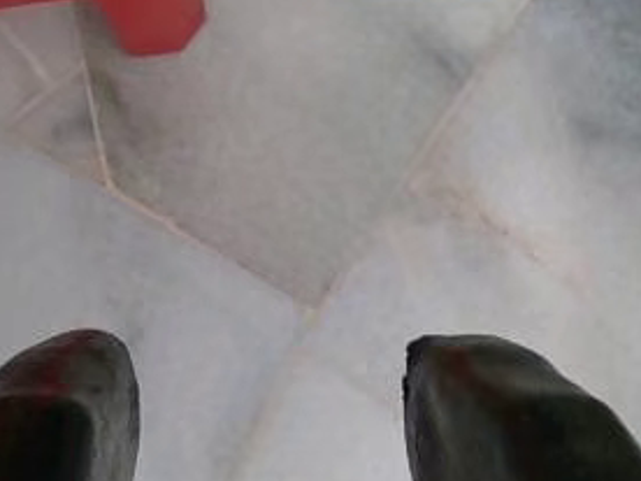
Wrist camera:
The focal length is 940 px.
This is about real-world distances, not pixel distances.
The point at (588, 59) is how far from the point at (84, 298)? 40.2cm
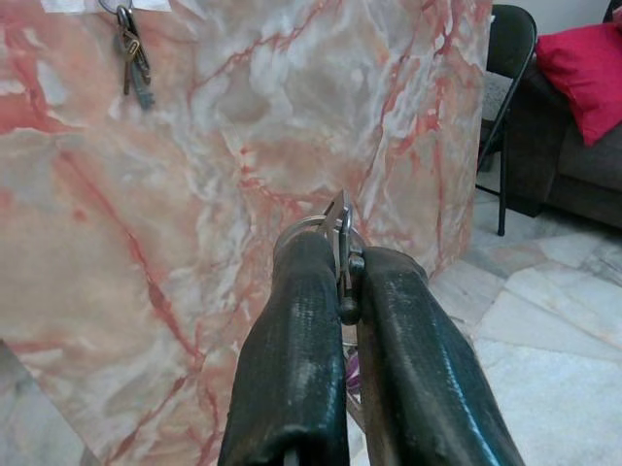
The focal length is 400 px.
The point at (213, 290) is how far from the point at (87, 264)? 14.9cm
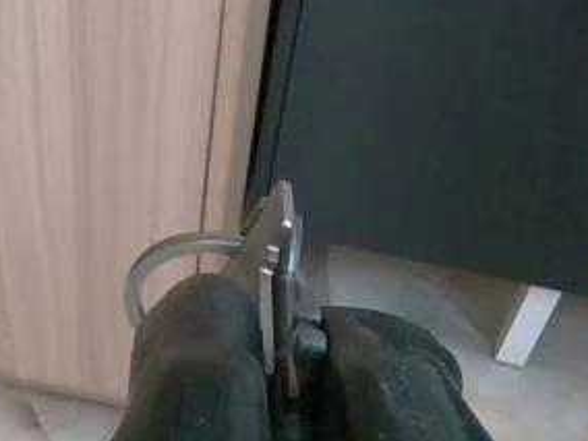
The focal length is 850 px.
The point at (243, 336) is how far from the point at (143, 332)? 1.3cm
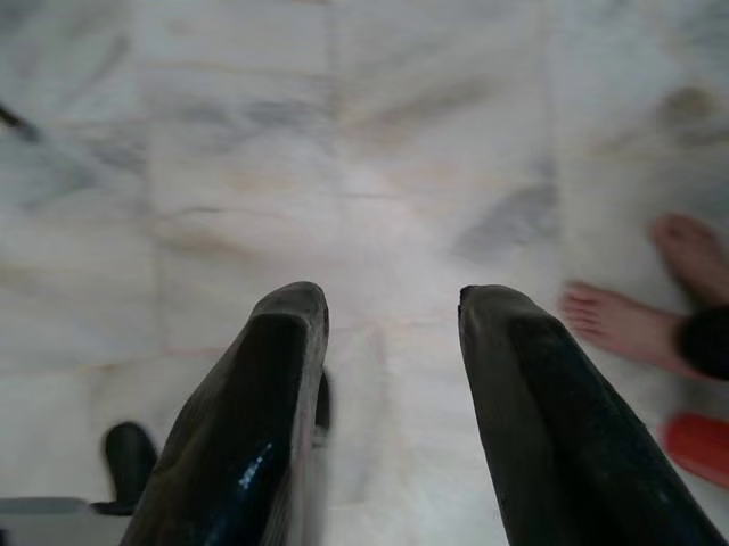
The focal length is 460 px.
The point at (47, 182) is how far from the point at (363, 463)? 65.3cm
